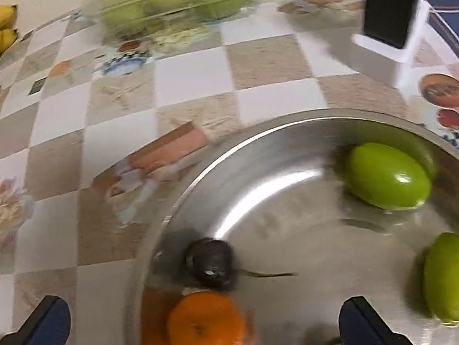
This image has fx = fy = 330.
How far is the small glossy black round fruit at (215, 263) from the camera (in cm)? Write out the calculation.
Actual size: about 2.8 cm
Edge pixels: (184, 263), (234, 263)
Size in the image = 234 - 184 = 50 px
Depth = focal length * actual size / size in the image = 330 * 2.8 / 50 = 18.5 cm
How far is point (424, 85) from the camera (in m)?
0.211
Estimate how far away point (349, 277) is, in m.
0.175
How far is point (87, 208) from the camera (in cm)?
23.8
